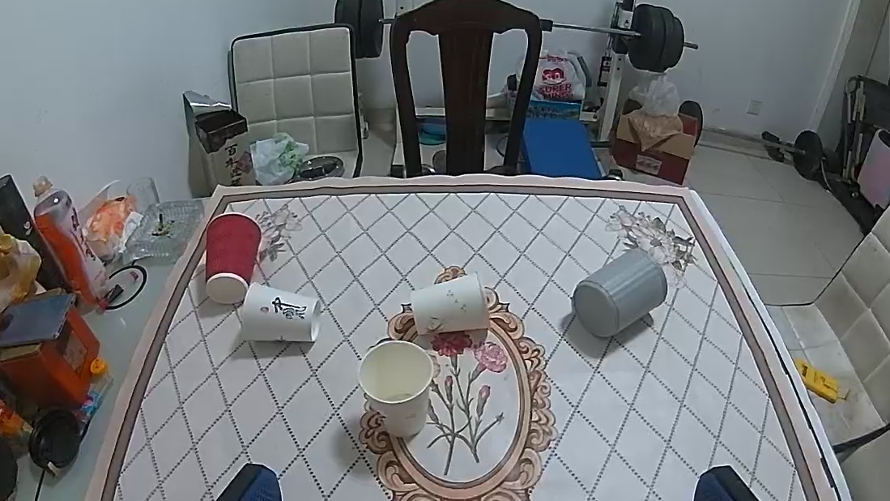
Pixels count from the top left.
- the white paper cup located at (267, 314) grasp width: 61 millimetres
- lens-to-grey cup located at (627, 289) distance: 596 millimetres
- the grey cup located at (627, 289) aperture needed: 78 millimetres
- length estimate for the grey cup located at (627, 289): 128 millimetres
- closer to viewer the plain white cup located at (398, 370) vs the red cup located at (231, 234): the plain white cup
